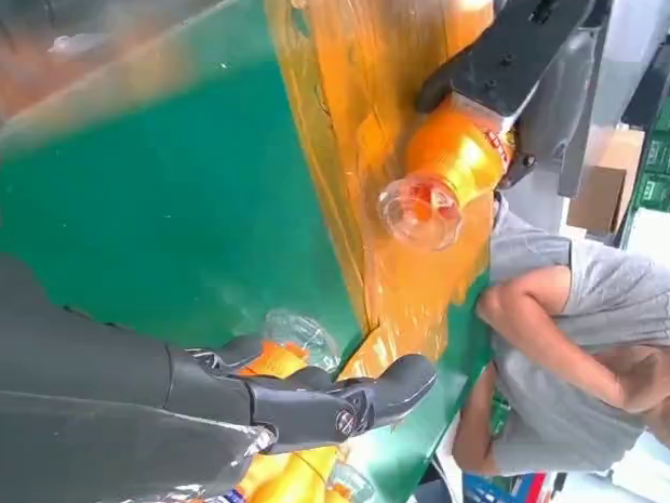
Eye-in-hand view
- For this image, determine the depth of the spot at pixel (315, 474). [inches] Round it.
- The distance between the lens and the spot at pixel (315, 474) is 14 in.
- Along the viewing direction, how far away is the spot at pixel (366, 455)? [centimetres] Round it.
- The camera is separated from the spot at pixel (366, 455) by 58 cm.
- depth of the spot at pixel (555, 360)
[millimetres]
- The spot at pixel (555, 360) sits 740 mm from the camera.
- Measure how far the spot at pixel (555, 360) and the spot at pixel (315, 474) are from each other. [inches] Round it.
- The Euclidean distance from the spot at pixel (555, 360) to the spot at pixel (315, 474) measures 20 in.
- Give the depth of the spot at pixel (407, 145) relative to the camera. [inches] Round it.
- Looking through the camera, the spot at pixel (407, 145) is about 18 in away.
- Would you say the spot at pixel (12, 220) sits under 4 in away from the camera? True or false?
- false
